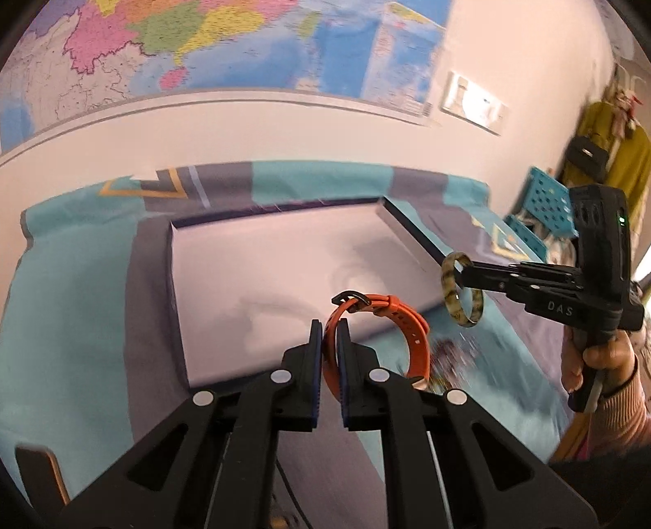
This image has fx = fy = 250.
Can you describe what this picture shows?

A black gripper holds an orange buckled strap over a white, dark-edged surface on a teal and grey patterned cloth, while a hand on the right holds another black gripper with a patterned ring on it, and a colourful map hangs on the wall.

Where along the depth axis is the spot at (187,135), counting from the camera? Answer in a sentence.

In this image, the depth of the spot at (187,135) is roughly 0.276m.

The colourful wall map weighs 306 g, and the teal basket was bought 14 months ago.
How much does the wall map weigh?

306 g

How long would a straight line from the white tray at pixel (284,260) to the spot at (223,111) be? Answer in a sentence.

The distance separating the white tray at pixel (284,260) and the spot at (223,111) is roughly 0.222m.

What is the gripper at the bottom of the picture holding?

An orange strap with a buckle

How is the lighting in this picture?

Bright enough to see clearly, with soft shadows

